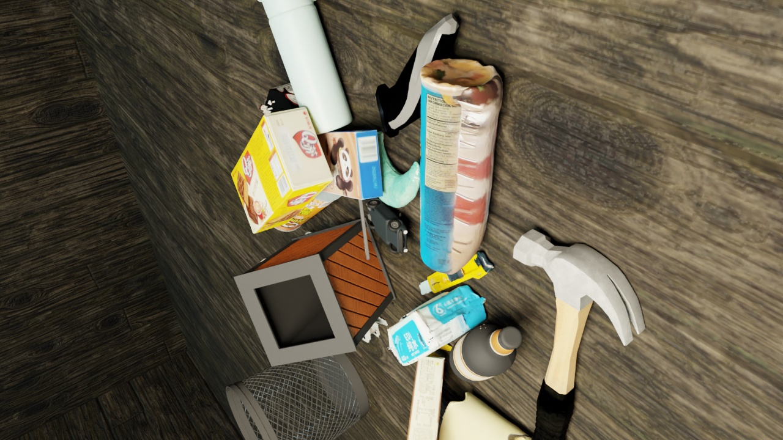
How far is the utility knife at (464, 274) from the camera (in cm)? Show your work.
Edges: (420, 293), (489, 259)
Physical size across the line of sight ≈ 10.1 cm
Size in the image = sqrt((489 - 420)^2 + (293 - 259)^2) = 77 px
Focal length ≈ 560 px
Distance = focal length * physical size / size in the image = 560 * 10.1 / 77 = 73.5 cm
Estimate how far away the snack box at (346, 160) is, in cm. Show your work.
Edges: (355, 131), (355, 199)
Physical size across the line of sight ≈ 9.3 cm
Size in the image = 199 - 131 = 68 px
Distance = focal length * physical size / size in the image = 560 * 9.3 / 68 = 76.6 cm
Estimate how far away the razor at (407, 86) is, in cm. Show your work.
Edges: (458, 25), (379, 115)
Physical size across the line of sight ≈ 12.7 cm
Size in the image = sqrt((458 - 379)^2 + (115 - 25)^2) = 120 px
Distance = focal length * physical size / size in the image = 560 * 12.7 / 120 = 59.3 cm
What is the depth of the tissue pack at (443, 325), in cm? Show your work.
Edges: (389, 350), (483, 297)
Physical size across the line of sight ≈ 14.2 cm
Size in the image = sqrt((483 - 389)^2 + (350 - 297)^2) = 108 px
Distance = focal length * physical size / size in the image = 560 * 14.2 / 108 = 73.6 cm
